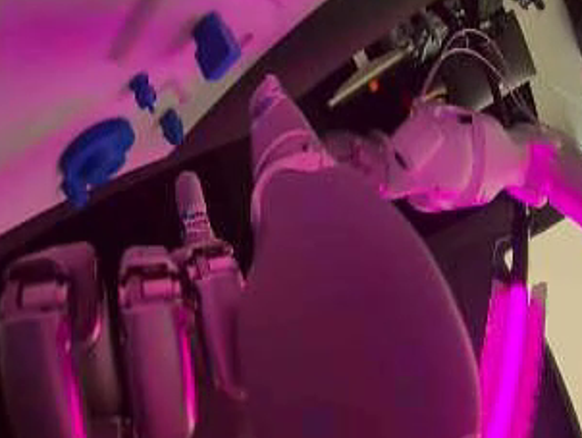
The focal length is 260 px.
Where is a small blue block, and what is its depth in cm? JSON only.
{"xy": [214, 47], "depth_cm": 12.5}
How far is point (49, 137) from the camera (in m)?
0.122
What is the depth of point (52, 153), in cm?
13.7
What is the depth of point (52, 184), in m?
0.169
